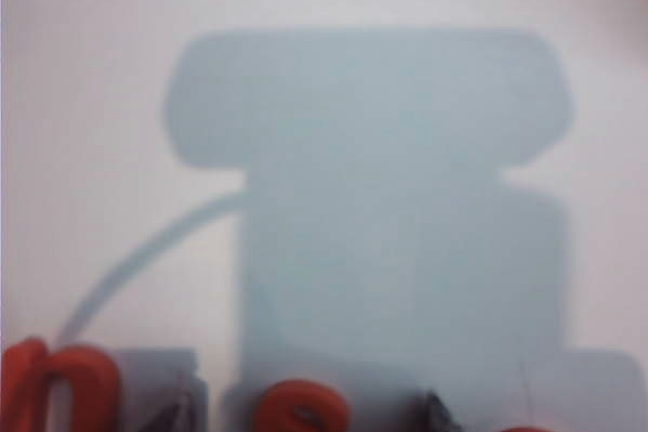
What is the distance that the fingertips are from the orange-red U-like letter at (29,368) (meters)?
0.056 m
